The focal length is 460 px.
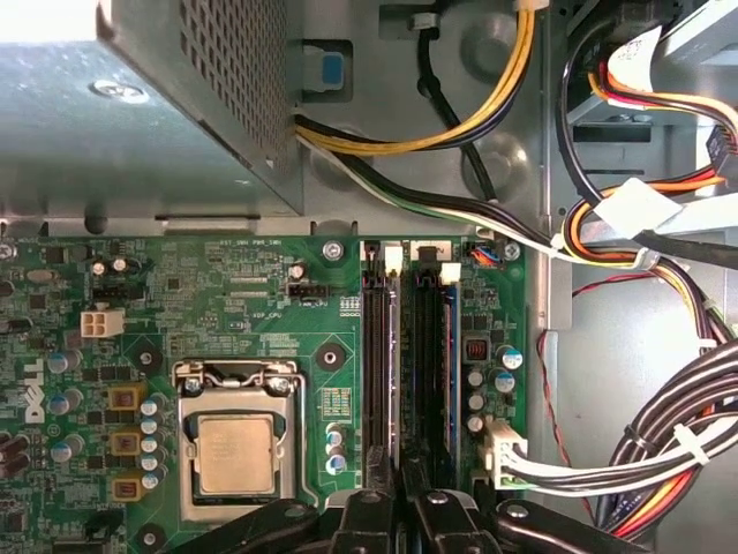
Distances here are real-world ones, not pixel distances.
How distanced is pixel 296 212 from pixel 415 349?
0.072 meters

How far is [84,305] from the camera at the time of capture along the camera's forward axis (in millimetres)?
188

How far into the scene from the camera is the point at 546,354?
203 millimetres

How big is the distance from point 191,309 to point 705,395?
0.184 metres

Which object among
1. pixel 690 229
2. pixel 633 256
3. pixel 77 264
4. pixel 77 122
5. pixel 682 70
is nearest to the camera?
pixel 77 122

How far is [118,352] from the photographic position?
18.9 centimetres

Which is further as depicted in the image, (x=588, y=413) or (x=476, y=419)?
(x=588, y=413)

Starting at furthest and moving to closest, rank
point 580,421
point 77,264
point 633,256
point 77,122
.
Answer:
1. point 580,421
2. point 77,264
3. point 633,256
4. point 77,122

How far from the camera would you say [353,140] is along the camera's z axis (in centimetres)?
16.6

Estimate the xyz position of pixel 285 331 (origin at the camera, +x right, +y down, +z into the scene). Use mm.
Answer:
(-34, 20, 190)

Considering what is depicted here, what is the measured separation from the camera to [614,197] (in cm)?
11.8

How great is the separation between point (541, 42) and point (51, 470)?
0.279m

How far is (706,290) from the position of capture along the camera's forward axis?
21.1 cm

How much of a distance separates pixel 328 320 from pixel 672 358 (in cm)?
16.0

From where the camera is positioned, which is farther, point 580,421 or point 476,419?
point 580,421

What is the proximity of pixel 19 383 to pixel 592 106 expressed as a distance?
0.842 feet

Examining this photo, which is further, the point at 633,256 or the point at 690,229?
the point at 633,256

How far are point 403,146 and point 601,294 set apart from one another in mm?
118

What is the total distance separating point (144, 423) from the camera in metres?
0.181

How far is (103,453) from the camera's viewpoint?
19.0 centimetres

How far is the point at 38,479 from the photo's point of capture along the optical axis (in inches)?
7.45

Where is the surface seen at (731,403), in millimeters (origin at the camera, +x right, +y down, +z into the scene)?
(111, 36, 137)

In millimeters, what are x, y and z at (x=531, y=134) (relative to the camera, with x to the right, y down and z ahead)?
(72, -65, 200)
